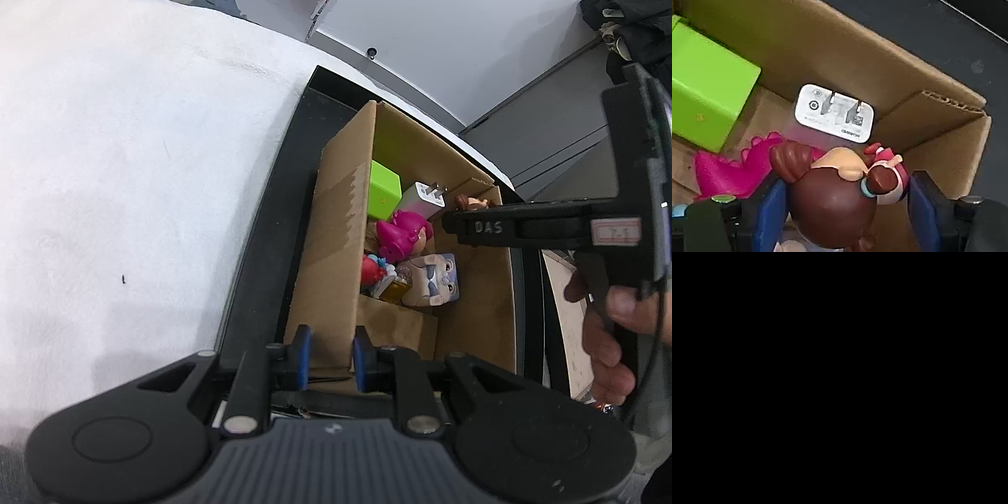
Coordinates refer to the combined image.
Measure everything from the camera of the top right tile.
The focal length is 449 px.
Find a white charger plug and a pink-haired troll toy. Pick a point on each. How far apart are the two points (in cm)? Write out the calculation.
White charger plug: at (837, 112), depth ≈ 20.7 cm
Pink-haired troll toy: at (728, 165), depth ≈ 19.9 cm
Difference across the image ≈ 5.6 cm
Depth difference = 20.7 - 19.9 = 0.8 cm
Distance = √(difference across the image² + depth difference²) = √(5.6² + 0.8²) = 5.7 cm
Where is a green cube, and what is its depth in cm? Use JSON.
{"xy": [692, 90], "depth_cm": 18.6}
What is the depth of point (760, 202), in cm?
10.7
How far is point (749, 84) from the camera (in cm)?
19.8
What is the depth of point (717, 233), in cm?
8.1
